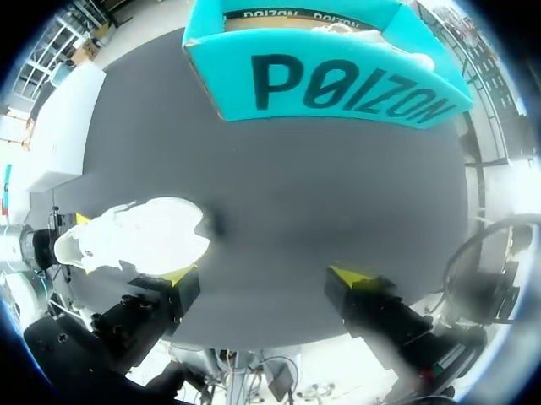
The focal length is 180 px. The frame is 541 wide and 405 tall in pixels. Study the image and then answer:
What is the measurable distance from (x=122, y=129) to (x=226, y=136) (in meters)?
0.223

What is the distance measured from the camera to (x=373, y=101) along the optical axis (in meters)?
0.175

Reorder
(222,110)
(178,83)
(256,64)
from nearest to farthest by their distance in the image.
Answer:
(256,64) < (222,110) < (178,83)

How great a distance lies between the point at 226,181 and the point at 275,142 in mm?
87

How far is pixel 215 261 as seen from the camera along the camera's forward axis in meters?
0.241

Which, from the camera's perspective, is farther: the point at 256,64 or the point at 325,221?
the point at 325,221

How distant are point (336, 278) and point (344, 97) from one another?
0.664ft

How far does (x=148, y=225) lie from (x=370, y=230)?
0.310 metres

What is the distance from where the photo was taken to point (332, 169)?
0.240 meters

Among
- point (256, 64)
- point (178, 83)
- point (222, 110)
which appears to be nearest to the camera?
point (256, 64)

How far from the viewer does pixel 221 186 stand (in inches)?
9.43

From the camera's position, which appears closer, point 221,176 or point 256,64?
point 256,64

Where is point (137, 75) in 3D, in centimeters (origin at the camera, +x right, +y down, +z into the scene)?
(-27.7, -27.8, 23.4)

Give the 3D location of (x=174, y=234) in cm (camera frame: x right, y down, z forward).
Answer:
(-10.3, 3.5, 18.3)

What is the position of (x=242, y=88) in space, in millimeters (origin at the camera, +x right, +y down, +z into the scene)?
(-24, -122, 159)

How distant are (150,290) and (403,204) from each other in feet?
1.125

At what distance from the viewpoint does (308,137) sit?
9.41 inches

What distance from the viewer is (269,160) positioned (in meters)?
0.239

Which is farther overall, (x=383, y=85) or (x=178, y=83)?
(x=178, y=83)

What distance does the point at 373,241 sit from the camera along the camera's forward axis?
0.242 m

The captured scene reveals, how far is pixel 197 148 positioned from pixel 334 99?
0.653ft

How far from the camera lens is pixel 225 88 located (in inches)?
6.11

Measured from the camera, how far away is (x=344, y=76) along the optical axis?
5.26 inches
